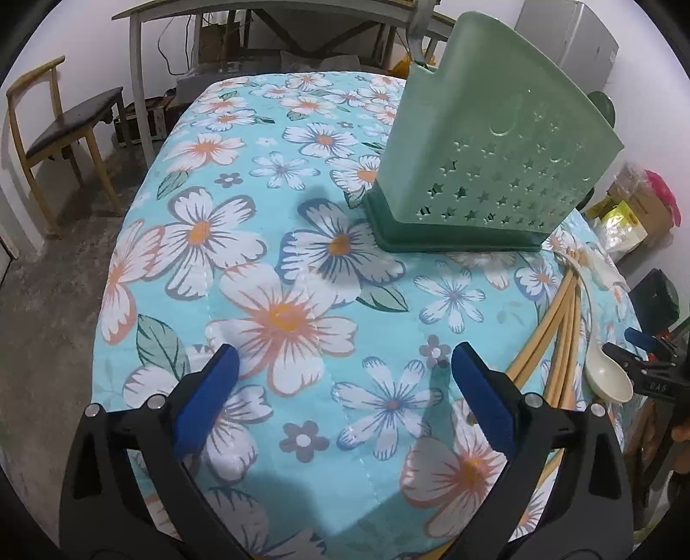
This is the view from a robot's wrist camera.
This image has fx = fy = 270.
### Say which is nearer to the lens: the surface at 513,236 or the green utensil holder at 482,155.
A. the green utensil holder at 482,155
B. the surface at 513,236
A.

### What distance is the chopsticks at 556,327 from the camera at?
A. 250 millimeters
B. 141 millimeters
B.

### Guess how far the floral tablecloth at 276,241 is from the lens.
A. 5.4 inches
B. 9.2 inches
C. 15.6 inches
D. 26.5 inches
A.

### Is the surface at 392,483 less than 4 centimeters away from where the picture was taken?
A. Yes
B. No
B.

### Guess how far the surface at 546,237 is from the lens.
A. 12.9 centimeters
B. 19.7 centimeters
B.

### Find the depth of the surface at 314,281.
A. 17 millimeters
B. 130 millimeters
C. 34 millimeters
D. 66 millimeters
B.

